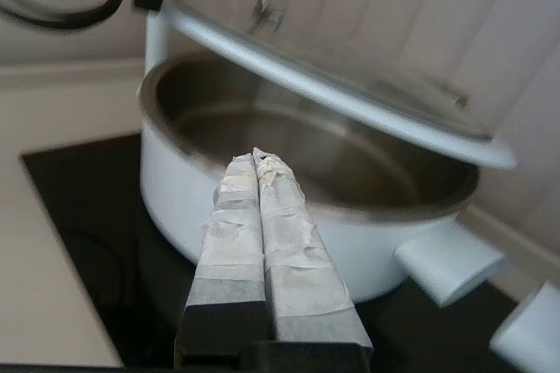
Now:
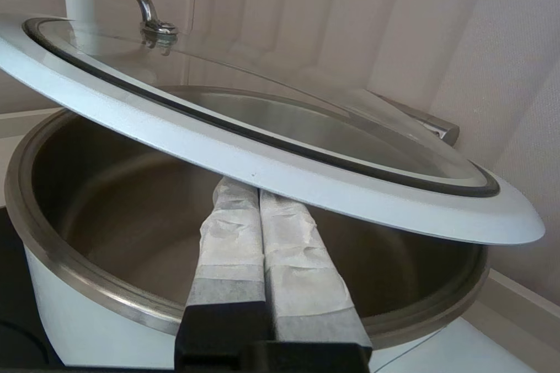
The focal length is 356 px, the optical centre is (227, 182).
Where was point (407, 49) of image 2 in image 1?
[439, 26]
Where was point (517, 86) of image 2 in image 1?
[526, 64]
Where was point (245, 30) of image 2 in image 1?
out of view
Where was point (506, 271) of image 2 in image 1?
[496, 214]
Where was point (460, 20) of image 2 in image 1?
[488, 5]
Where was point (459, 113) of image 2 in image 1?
[476, 84]
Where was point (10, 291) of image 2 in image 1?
[125, 195]
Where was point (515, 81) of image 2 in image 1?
[526, 60]
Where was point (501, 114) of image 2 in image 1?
[511, 86]
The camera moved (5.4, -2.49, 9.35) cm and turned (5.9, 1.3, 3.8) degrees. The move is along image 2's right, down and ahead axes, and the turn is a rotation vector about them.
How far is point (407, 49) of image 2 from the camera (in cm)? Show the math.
Match in image 1: (439, 26)
Lens distortion: small
With the camera's turn undone = (439, 26) rotated by (-5.9, -1.3, -3.8) degrees = (411, 57)
Disparity in y = 57 - 49 = 8 px, too small to triangulate
Estimated depth ≈ 38.2 cm
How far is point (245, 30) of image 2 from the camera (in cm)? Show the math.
Match in image 1: out of view, so can't triangulate
Estimated depth ≈ 56.1 cm
